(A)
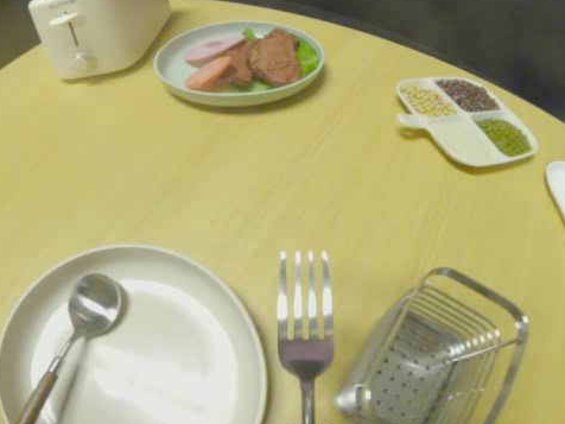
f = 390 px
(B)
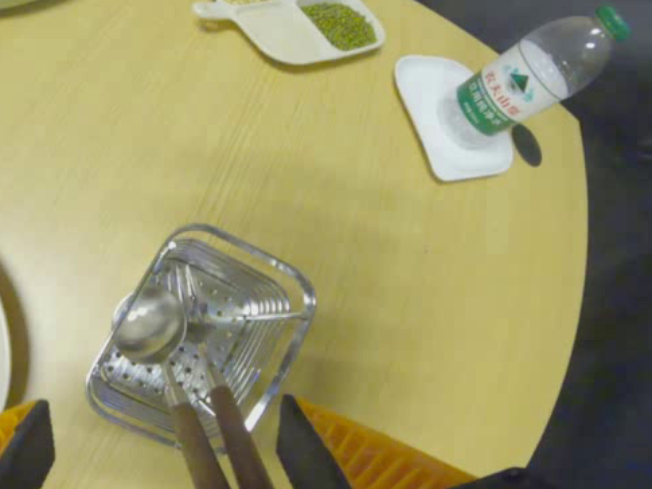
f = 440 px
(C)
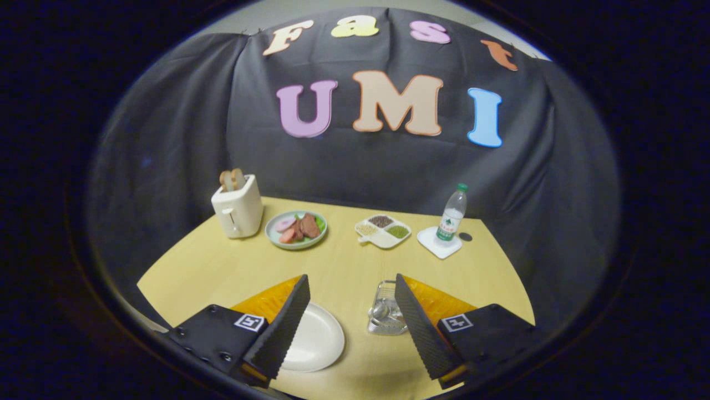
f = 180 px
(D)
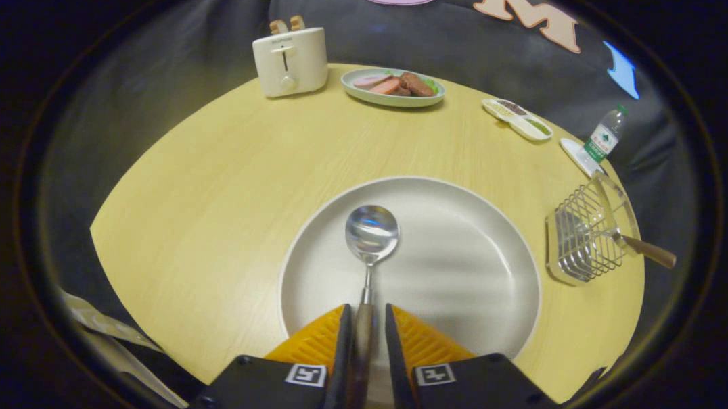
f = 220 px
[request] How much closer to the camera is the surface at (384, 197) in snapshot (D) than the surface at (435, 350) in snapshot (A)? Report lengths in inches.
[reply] 2.1 inches.
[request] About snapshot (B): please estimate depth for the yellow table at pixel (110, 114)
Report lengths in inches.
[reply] 10.7 inches.
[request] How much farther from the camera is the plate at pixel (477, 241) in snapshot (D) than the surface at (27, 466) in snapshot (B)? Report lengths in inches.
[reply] 3.8 inches.
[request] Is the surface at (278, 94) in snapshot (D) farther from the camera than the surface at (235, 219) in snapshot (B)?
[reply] Yes.
